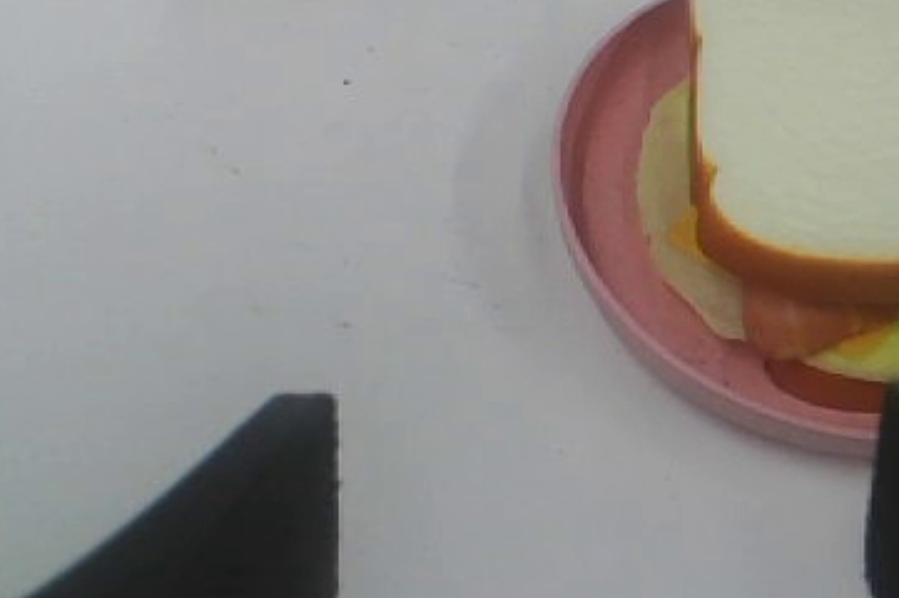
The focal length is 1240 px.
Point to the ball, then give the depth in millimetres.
Can't see any ball.

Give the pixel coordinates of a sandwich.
[845, 150]

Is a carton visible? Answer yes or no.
No.

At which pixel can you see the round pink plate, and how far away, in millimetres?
[603, 138], 448 mm

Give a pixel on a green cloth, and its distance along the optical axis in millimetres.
Not visible.

